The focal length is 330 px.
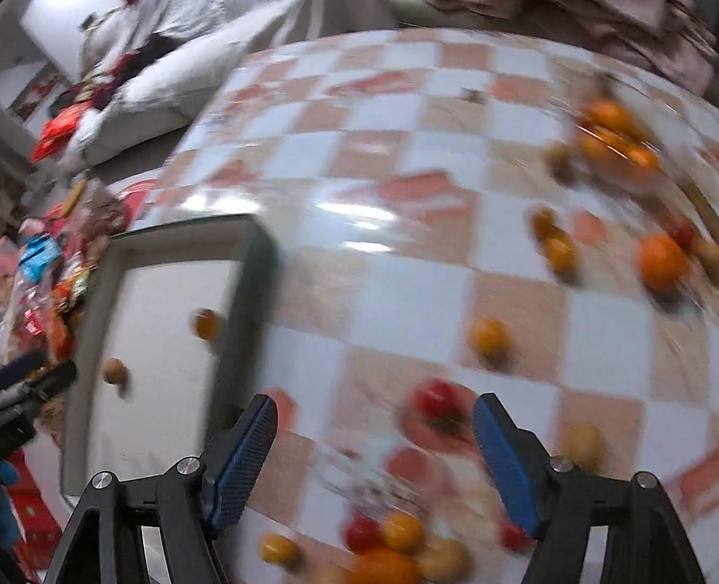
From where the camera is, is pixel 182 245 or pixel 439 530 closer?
pixel 439 530

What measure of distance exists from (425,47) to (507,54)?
0.100 meters

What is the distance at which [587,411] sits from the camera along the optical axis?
0.144 meters

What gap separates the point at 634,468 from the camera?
11.9 centimetres

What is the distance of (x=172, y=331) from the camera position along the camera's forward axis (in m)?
0.239

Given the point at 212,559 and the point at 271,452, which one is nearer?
the point at 212,559

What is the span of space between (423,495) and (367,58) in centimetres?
44.6

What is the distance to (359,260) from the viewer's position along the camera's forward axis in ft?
0.722

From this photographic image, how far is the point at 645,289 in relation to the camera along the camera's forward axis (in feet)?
0.516

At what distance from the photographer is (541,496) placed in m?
0.056

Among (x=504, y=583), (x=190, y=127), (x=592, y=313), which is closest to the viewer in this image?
(x=504, y=583)

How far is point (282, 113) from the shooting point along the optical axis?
1.062 feet

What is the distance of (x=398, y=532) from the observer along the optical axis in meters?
0.133

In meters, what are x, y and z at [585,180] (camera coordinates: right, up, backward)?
(0.173, 0.091, -0.198)

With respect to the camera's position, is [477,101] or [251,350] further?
[477,101]

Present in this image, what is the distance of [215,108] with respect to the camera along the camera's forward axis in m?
0.386

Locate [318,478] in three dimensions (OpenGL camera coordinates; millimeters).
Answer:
(-26, -110, -171)

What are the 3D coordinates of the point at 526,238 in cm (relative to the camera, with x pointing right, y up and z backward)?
(11.0, 3.7, -19.4)

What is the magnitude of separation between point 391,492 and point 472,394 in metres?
0.072

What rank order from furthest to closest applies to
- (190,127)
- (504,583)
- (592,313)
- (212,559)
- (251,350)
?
(190,127) → (251,350) → (592,313) → (504,583) → (212,559)

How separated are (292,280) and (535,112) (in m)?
0.263

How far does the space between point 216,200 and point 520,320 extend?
284mm

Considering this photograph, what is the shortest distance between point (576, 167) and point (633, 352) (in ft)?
0.489
